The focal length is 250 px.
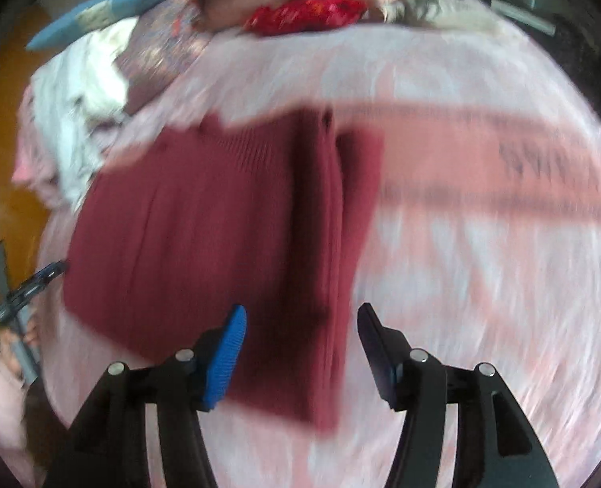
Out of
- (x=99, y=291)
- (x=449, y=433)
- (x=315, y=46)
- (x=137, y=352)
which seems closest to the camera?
(x=449, y=433)

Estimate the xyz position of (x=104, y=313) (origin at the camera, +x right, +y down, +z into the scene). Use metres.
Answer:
(-0.262, 0.091, 0.240)

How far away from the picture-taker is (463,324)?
0.141 m

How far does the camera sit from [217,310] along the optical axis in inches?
7.52

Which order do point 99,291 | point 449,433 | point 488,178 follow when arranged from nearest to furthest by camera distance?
1. point 449,433
2. point 488,178
3. point 99,291

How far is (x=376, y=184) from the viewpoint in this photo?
0.594ft

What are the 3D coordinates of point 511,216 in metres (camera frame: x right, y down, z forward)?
(0.181, -0.025, 0.152)

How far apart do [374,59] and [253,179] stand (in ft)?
0.830

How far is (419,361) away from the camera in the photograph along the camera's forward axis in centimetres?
7.1

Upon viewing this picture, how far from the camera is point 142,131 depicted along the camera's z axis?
1.282ft

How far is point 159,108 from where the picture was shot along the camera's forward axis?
412 millimetres

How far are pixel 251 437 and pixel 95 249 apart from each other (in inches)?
13.14

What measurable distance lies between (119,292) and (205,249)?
151 mm

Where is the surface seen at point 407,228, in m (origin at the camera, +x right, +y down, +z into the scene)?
(0.083, -0.012, 0.177)

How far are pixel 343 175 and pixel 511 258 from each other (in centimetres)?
15.5

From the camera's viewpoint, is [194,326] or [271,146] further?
[271,146]

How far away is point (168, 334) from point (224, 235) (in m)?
0.112

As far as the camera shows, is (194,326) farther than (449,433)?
Yes

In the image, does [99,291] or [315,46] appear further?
[315,46]

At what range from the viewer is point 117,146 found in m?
0.426

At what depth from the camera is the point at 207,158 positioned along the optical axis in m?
0.262

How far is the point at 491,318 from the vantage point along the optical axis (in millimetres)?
135

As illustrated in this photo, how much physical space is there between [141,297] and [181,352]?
0.648 feet
